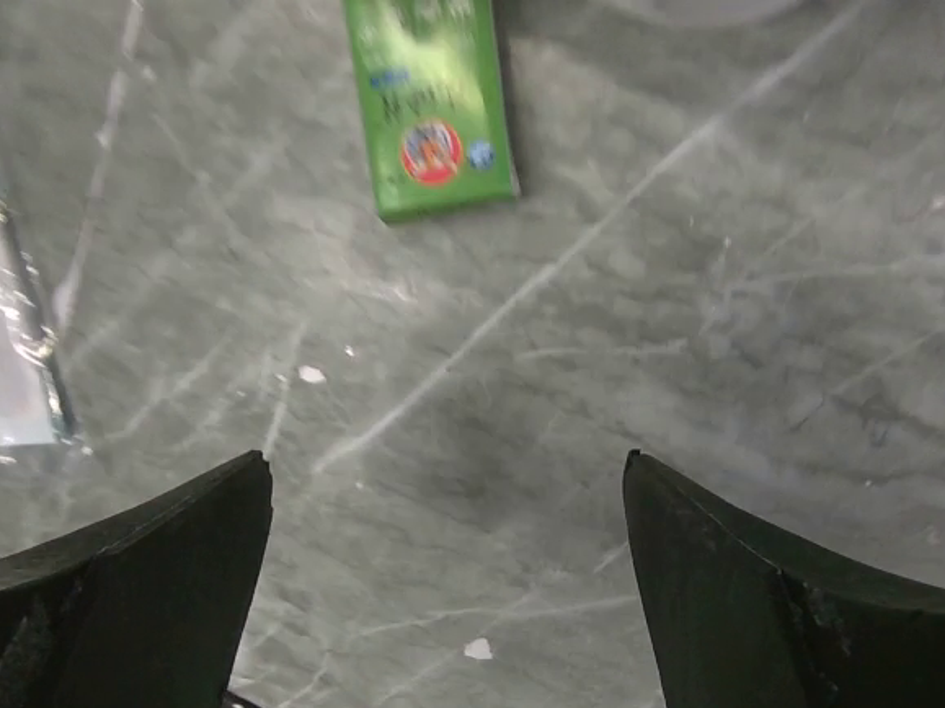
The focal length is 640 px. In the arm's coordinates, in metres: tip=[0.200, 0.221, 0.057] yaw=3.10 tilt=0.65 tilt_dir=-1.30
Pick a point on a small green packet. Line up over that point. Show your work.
Small green packet: pixel (426, 53)
Spot straight below the gripper: (486, 414)
Offset right in the picture ≈ -0.010 m
Offset up in the picture ≈ 0.094 m
Picture right, in the arm's axes = (cos(yaw), sin(yaw)) = (cos(3.10), sin(3.10)) = (-0.999, 0.042)
Picture up, in the arm's axes = (-sin(yaw), cos(yaw)) = (-0.042, -0.999)
Move = offset right × picture right + offset up × picture up = -0.010 × (-0.999, 0.042) + 0.094 × (-0.042, -0.999) = (0.006, -0.094) m
New position = tip + move = (0.200, 0.221) + (0.006, -0.094) = (0.206, 0.127) m
Length of the move = √(0.006² + (-0.094)²) = 0.094 m
Lined up already (within 0.02 m)? 0.094 ≥ 0.02, so no
